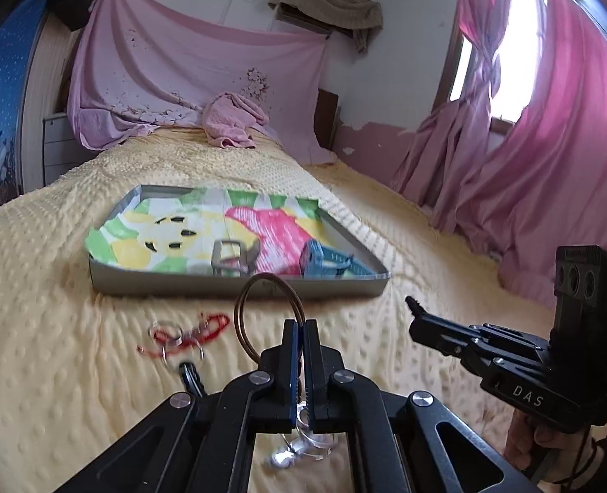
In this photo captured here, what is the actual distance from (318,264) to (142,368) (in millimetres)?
208

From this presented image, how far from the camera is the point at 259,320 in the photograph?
0.222m

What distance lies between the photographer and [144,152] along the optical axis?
68.8cm

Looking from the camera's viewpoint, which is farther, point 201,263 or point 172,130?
point 172,130

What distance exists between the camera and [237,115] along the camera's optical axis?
1.155 metres

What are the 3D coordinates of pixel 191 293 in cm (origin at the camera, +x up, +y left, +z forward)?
(-4.2, 10.2, 21.5)

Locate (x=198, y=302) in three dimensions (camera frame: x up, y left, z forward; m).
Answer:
(-0.050, 0.096, 0.215)

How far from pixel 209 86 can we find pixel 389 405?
67.37 inches

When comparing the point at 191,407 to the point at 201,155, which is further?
the point at 201,155

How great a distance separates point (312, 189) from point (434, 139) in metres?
0.718

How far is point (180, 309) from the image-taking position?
0.200 metres

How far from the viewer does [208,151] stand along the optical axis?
82.8 cm

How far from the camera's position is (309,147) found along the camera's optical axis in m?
1.585

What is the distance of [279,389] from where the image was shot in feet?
0.238

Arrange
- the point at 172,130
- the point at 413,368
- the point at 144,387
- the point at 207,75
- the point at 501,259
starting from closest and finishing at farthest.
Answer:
the point at 144,387 < the point at 413,368 < the point at 501,259 < the point at 172,130 < the point at 207,75

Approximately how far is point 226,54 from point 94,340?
1756mm

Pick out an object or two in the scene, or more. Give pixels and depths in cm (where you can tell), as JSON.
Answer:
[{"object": "brown cord bracelet", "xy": [240, 303]}, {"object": "metal tray", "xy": [179, 286], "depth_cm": 20.6}, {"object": "blue band", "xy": [322, 260]}, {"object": "red cord bracelet", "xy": [186, 334]}, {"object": "white clip", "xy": [303, 446], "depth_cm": 13.4}]

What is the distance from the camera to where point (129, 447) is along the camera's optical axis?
0.126 ft
